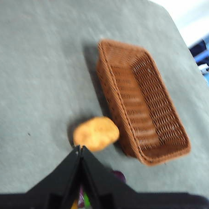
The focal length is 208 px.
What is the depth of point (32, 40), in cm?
43.2
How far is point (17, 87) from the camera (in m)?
0.365
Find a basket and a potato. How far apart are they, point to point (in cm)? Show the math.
Basket: at (141, 101), depth ≈ 54.1 cm
Potato: at (96, 133), depth ≈ 34.9 cm
Offset in the image plane ≈ 14.5 cm
Depth offset = 54.1 - 34.9 = 19.2 cm
Distance = √(offset in the image plane² + depth offset²) = √(14.5² + 19.2²) = 24.1 cm
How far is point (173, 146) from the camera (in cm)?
47.6
